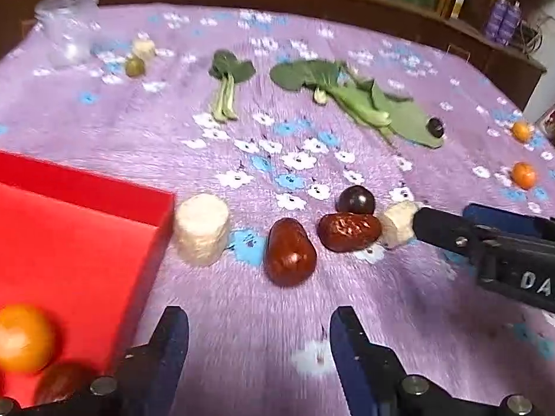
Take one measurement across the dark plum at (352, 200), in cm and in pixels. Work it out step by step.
Actual size ≈ 2.7 cm
Endpoints: (338, 200), (375, 200)
Size in pixels = 375 - 338 = 37 px
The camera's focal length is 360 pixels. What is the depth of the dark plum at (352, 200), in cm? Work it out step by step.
Depth = focal length · actual size / size in pixels = 360 · 2.7 / 37 = 26.3 cm
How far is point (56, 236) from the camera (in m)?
0.21
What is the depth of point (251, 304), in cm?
20.7
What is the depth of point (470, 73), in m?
0.61
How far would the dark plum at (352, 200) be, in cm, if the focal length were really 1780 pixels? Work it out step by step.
Depth = focal length · actual size / size in pixels = 1780 · 2.7 / 37 = 129.9 cm
